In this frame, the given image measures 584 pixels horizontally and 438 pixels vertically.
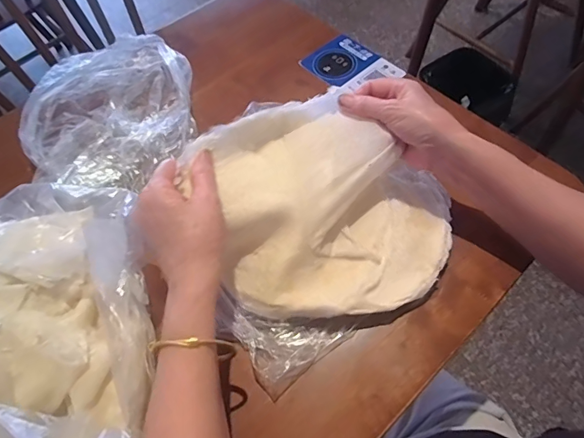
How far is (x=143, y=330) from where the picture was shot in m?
0.370

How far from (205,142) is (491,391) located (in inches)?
38.76

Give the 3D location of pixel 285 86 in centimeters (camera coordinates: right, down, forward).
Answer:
(-0.8, -18.2, 56.7)

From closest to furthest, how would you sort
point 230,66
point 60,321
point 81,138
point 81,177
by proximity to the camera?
point 60,321
point 81,177
point 81,138
point 230,66

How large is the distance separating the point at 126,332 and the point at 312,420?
17.1 centimetres

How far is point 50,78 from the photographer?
1.725ft

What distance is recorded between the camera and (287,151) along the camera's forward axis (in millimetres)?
411

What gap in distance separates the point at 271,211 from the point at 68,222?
19.1 centimetres

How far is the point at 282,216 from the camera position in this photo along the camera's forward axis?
0.381 m

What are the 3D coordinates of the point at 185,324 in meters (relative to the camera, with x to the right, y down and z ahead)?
(-0.076, 0.075, 0.307)

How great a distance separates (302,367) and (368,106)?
0.823ft

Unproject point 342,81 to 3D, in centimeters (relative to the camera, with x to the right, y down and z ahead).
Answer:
(6.9, -18.8, 56.1)

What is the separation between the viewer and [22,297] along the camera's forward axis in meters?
0.351

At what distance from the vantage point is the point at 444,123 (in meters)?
0.376

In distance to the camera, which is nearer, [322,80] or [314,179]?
[314,179]

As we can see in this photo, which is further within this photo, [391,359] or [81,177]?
[81,177]

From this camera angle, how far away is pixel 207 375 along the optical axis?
30.5 centimetres

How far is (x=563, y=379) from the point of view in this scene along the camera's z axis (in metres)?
1.022

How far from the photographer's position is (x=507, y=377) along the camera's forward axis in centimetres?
103.3

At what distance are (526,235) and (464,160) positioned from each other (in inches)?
3.60

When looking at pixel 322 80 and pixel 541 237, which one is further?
pixel 322 80

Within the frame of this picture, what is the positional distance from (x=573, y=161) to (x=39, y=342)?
5.056 ft

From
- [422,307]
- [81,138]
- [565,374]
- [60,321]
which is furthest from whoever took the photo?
[565,374]
